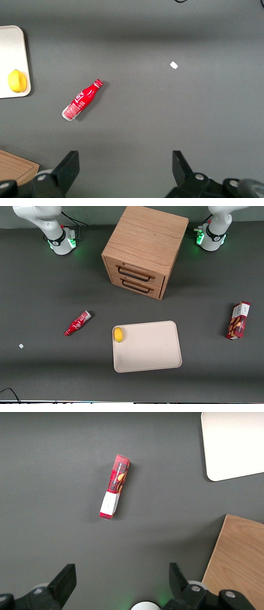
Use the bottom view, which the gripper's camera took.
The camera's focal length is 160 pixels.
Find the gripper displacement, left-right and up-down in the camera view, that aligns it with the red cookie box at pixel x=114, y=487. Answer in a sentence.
The move is 4.5 centimeters to the left and 7.6 centimeters up.
